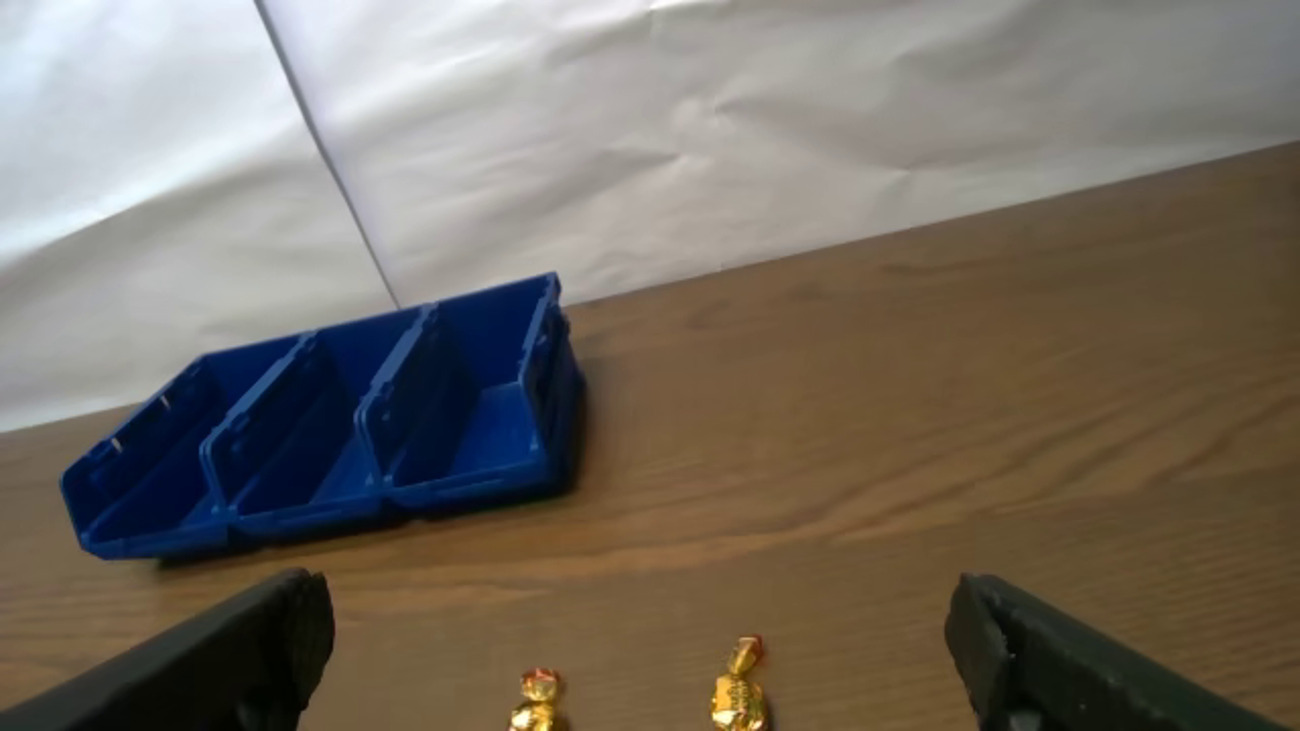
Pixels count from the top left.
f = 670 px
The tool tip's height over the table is 16.8 cm.
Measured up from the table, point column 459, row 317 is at 6.8 cm.
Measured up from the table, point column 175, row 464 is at 4.3 cm.
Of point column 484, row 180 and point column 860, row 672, point column 860, row 672 is lower.
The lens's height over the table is 24.3 cm.
